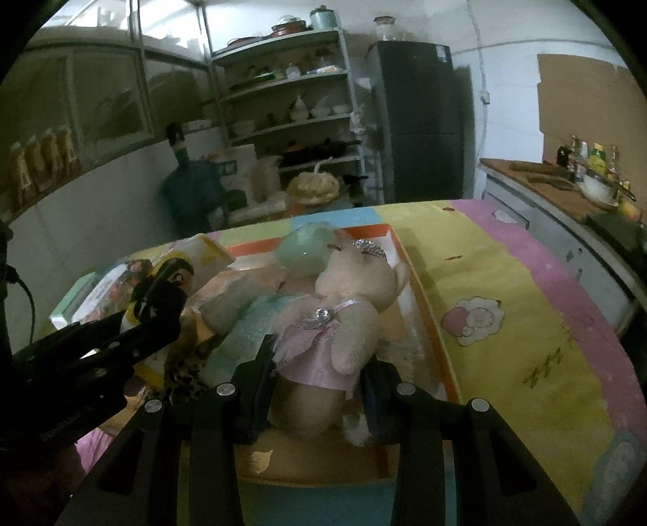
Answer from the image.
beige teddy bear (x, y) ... (344, 308)
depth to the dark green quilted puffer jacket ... No dark green quilted puffer jacket in view.
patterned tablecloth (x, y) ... (526, 324)
